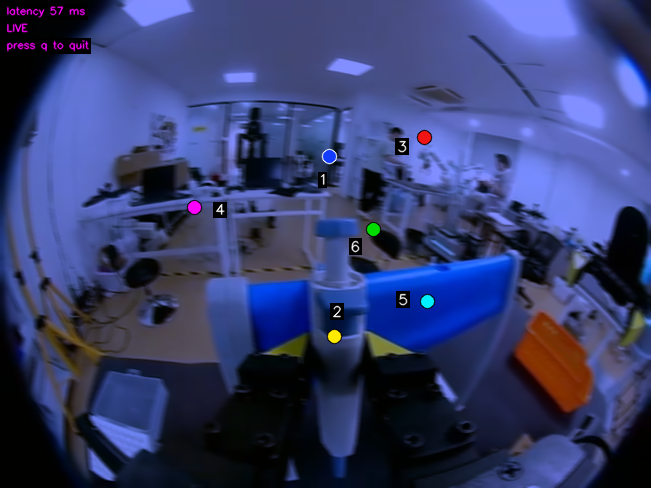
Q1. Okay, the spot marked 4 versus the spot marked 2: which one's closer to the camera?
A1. spot marked 2

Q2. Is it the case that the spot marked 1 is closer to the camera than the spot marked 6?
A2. no

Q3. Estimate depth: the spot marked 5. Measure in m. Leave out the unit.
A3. 0.14

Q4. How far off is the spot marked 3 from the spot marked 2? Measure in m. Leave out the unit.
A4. 5.73

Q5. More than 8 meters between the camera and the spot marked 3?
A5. no

